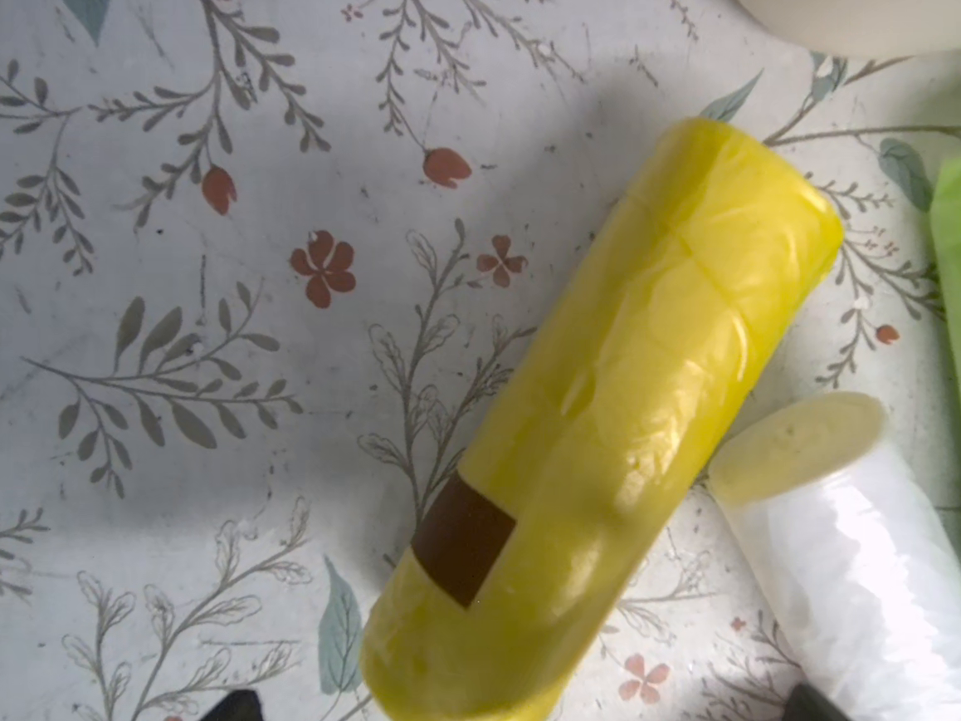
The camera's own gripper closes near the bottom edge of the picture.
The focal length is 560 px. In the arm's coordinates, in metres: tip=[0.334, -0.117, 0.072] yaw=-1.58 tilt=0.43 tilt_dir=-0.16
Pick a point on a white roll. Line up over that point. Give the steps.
White roll: at (885, 636)
Spot straight below the gripper: (513, 681)
Error right in the image ~ 0.076 m
Error up in the image ~ 0.005 m
Image right, in the arm's axes = (cos(yaw), sin(yaw)) = (cos(-1.58), sin(-1.58)) = (-0.009, -1.000)
Image up, in the arm's axes = (-sin(yaw), cos(yaw)) = (1.000, -0.009)
Move = error right * image right + error up * image up = 0.076 * (-0.009, -1.000) + 0.005 * (1.000, -0.009) = (0.004, -0.076) m
Goal = tip + move = (0.334, -0.117) + (0.004, -0.076) = (0.338, -0.193) m
Length of the move = sqrt(0.004**2 + (-0.076)**2) = 0.076 m
Lined up before the move (within 0.02 m)? 0.076 >= 0.02, so no
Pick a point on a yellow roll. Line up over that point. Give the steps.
Yellow roll: at (602, 436)
Spot straight below the gripper: (513, 681)
Error right in the image ~ 0.017 m
Error up in the image ~ 0.044 m
Image right, in the arm's axes = (cos(yaw), sin(yaw)) = (cos(-1.58), sin(-1.58)) = (-0.009, -1.000)
Image up, in the arm's axes = (-sin(yaw), cos(yaw)) = (1.000, -0.009)
Move = error right * image right + error up * image up = 0.017 * (-0.009, -1.000) + 0.044 * (1.000, -0.009) = (0.044, -0.017) m
Goal = tip + move = (0.334, -0.117) + (0.044, -0.017) = (0.378, -0.134) m
Length of the move = sqrt(0.044**2 + (-0.017)**2) = 0.047 m
Lined up before the move (within 0.02 m)? 0.047 >= 0.02, so no
